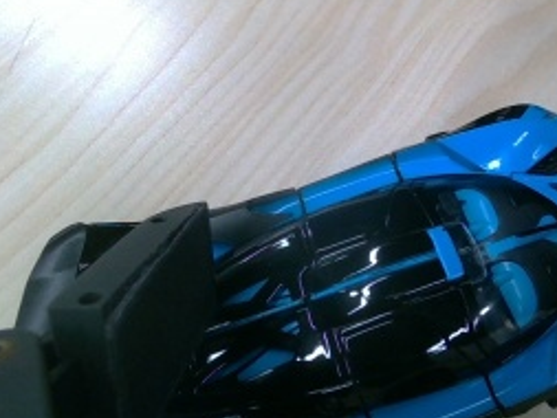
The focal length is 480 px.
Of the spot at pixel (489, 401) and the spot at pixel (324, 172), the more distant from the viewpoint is the spot at pixel (324, 172).
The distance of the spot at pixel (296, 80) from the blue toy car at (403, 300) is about 94 millimeters.
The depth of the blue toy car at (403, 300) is 92 millimeters.
